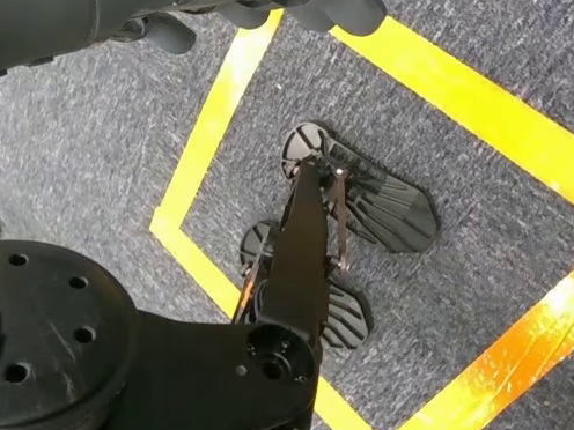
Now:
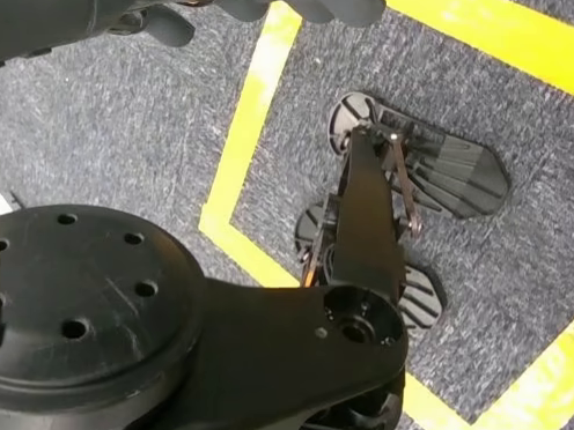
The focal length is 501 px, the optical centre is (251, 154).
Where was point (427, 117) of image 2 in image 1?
[373, 154]
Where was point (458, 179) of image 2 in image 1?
[394, 216]
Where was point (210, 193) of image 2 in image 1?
[163, 197]
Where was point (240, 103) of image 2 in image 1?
[201, 115]
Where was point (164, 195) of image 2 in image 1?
[119, 194]
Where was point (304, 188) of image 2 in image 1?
[254, 205]
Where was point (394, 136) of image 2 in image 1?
[339, 171]
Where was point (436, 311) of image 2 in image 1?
[363, 334]
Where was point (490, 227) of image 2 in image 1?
[418, 262]
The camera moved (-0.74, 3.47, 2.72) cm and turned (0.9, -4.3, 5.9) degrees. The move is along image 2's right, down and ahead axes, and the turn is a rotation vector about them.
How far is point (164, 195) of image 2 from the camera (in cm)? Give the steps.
Match in image 1: (119, 194)
Lens distortion: small
Without the rotation = (119, 194) rotated by (-0.9, 4.3, -5.9) degrees = (163, 212)
Disparity in y = 212 - 195 = 17 px
Pixels from centre = 212 - 154 = 58 px
Depth = (focal length × move down - pixels from centre × move ahead) / disparity = (501 × 3.47 - 58 × 2.72) / 17 = (1738.47 - 157.76) / 17 = 1580.71 / 17 = 93.0 cm
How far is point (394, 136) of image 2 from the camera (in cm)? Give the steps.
Match in image 1: (339, 171)
Lens distortion: small
Without the rotation = (339, 171) rotated by (-0.9, 4.3, -5.9) degrees = (380, 168)
Disparity in y = 168 - 136 = 32 px
Pixels from centre = 168 - 154 = 14 px
Depth = (focal length × move down - pixels from centre × move ahead) / disparity = (501 × 3.47 - 14 × 2.72) / 32 = (1738.47 - 38.08) / 32 = 1700.39 / 32 = 53.1 cm
